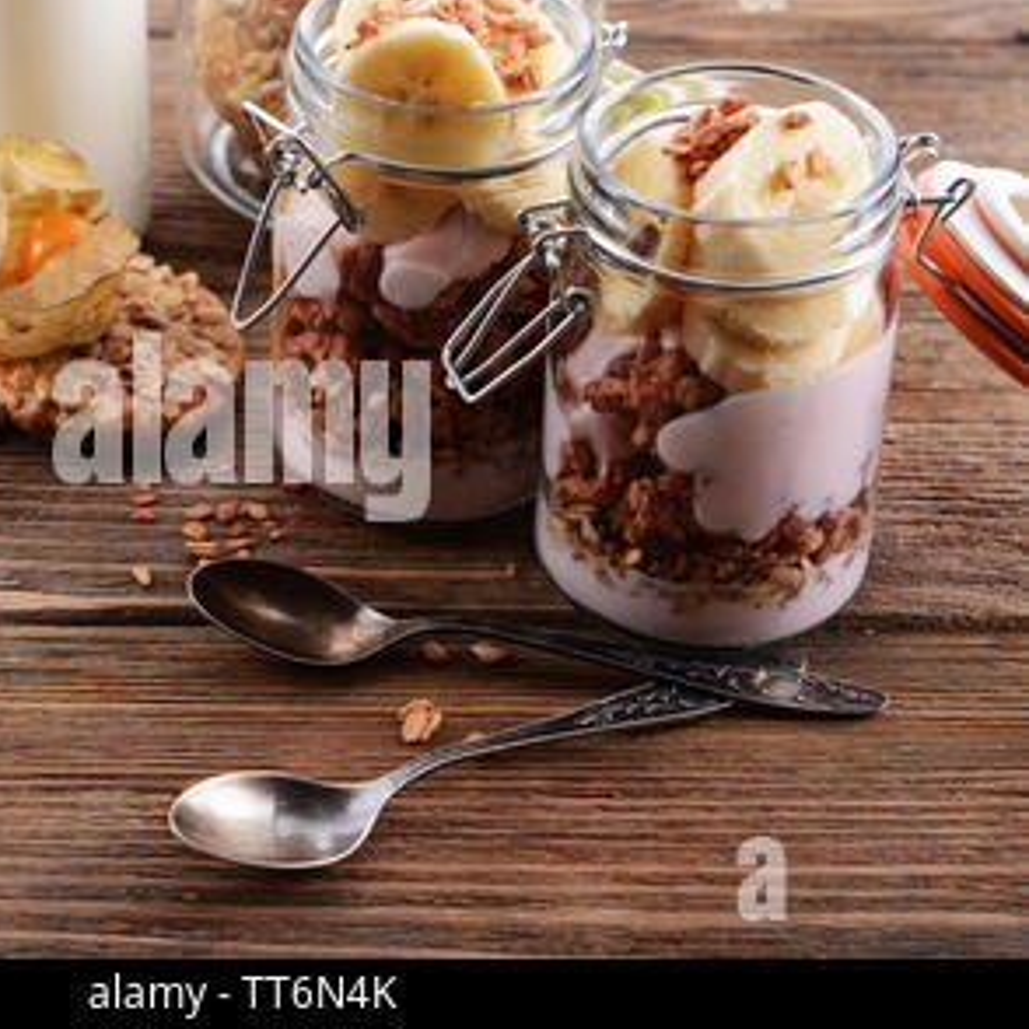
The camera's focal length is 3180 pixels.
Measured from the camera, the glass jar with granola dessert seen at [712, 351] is 59 centimeters away.
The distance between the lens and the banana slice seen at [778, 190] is 58 centimeters.
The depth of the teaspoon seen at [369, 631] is 64 centimeters.
